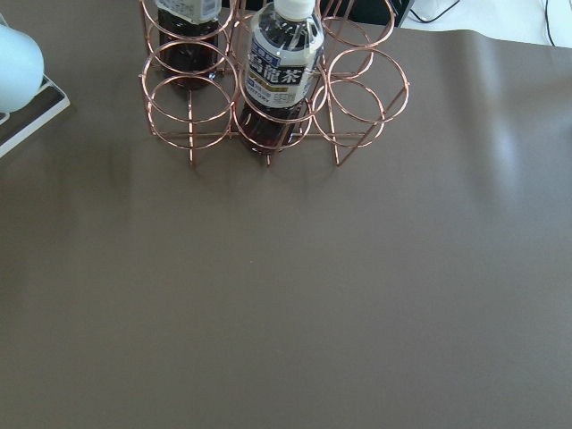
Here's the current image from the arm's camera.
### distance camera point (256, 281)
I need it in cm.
46.2 cm

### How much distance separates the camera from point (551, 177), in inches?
23.5 in

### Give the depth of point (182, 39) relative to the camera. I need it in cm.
39.8 cm

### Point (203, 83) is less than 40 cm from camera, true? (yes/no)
no

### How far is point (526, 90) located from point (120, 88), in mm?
579 mm

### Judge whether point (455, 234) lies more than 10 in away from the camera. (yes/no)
yes

